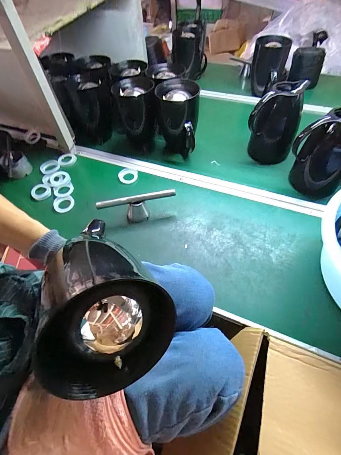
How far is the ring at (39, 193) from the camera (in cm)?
69.5
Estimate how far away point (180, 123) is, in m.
0.674
